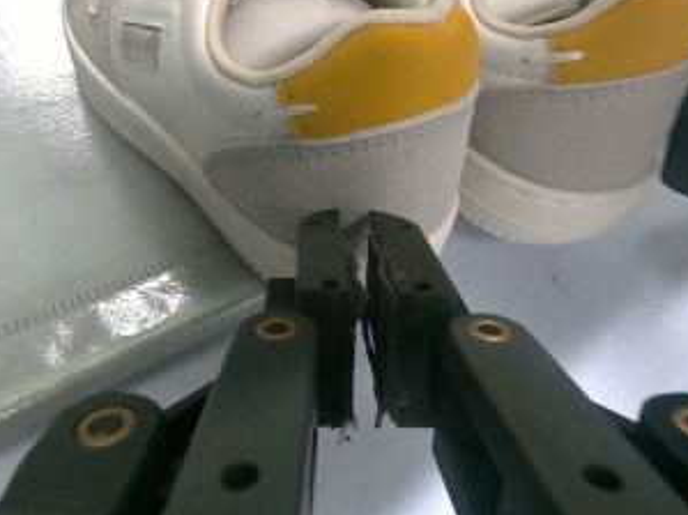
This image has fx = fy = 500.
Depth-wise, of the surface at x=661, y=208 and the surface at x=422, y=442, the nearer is the surface at x=422, y=442.
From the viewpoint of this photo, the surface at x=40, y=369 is 11.9 cm away.
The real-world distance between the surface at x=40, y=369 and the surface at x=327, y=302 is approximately 8.5 cm.
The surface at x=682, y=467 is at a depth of 5.5 cm.
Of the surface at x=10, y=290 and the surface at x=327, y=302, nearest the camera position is the surface at x=327, y=302.
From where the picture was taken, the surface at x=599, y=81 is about 12.1 cm away.
